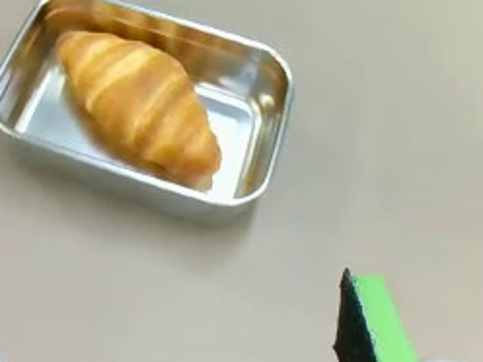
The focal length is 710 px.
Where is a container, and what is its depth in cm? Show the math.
Position in the image: (242, 80)
Endpoints: (112, 187), (169, 17)
Apparent size = √((169 − 112)² + (187 − 17)²) = 179 px
Actual size ≈ 12.4 cm
Depth = focal length × actual size ÷ apparent size = 710 × 12.4 ÷ 179 = 49.2 cm
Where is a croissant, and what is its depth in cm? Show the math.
Position in the image: (143, 106)
Endpoints: (95, 34), (196, 180)
Apparent size = √((196 − 95)² + (180 − 34)²) = 178 px
Actual size ≈ 12.5 cm
Depth = focal length × actual size ÷ apparent size = 710 × 12.5 ÷ 178 = 49.9 cm
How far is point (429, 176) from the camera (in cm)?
50.1
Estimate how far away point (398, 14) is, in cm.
58.9
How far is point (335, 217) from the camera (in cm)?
47.6
